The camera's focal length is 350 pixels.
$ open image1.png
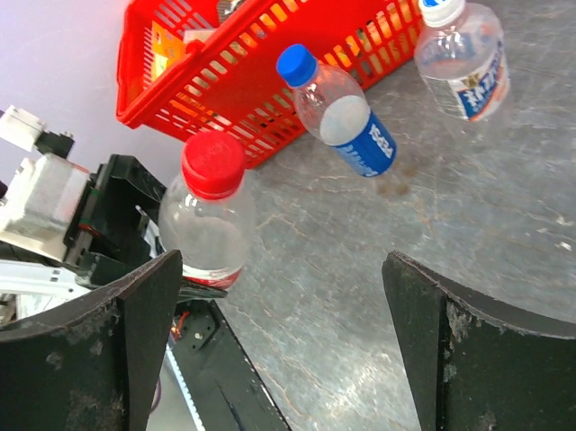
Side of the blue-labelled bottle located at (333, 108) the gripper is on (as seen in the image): left
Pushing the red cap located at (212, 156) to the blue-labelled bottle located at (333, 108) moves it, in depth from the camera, farther
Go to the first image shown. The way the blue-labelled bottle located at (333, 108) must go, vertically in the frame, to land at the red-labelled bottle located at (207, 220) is down.
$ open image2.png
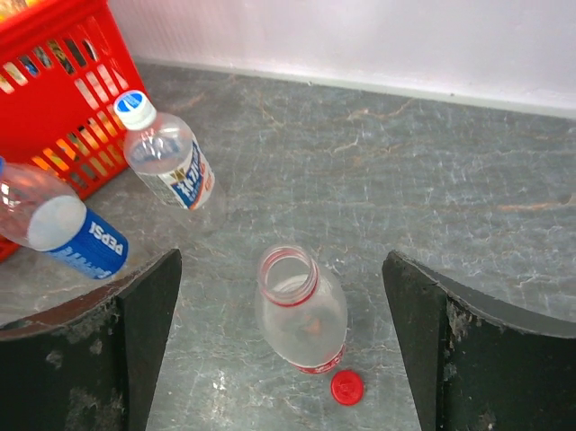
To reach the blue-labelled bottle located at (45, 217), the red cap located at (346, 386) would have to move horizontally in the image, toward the left.
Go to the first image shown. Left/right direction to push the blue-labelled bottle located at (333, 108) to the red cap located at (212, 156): left.
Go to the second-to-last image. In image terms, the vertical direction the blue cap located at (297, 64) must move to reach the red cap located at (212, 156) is down.
